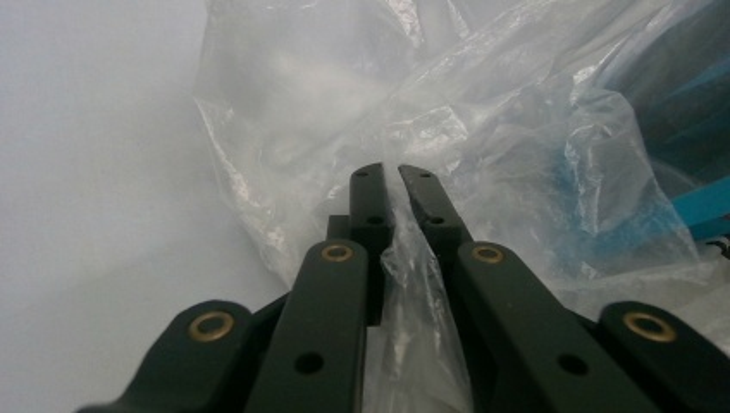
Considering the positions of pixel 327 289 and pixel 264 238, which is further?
pixel 264 238

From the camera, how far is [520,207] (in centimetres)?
12.2

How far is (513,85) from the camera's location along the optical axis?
0.469ft

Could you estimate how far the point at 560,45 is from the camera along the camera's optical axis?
14.7 cm

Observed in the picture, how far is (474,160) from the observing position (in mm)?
129

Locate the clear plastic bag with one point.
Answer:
(405, 277)

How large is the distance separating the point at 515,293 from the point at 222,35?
0.121 meters

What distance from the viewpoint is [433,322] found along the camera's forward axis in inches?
2.93

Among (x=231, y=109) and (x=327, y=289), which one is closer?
(x=327, y=289)

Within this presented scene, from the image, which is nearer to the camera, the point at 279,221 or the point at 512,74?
the point at 279,221

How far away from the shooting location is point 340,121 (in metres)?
0.131

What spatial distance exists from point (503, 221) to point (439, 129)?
0.126ft

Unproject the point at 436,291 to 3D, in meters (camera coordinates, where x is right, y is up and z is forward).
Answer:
(0.015, -0.017, 0.076)

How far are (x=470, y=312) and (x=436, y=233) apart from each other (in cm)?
1.9

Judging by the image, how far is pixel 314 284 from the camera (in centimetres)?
6.5

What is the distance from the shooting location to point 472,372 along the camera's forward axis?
0.231ft

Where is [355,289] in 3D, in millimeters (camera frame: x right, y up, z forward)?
(-2, -14, 65)

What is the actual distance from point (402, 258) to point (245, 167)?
0.063 metres
